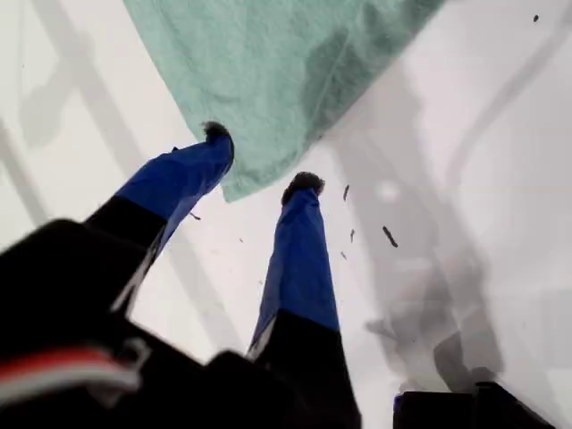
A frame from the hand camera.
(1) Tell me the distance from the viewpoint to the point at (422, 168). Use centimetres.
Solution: 23.9 centimetres.
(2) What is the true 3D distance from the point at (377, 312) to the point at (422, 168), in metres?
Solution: 0.099 metres.
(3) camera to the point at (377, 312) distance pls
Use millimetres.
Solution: 283 millimetres.
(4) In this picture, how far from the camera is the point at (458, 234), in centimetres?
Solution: 24.4 centimetres.
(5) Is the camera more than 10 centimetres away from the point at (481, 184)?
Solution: Yes.
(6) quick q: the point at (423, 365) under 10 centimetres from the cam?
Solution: No.
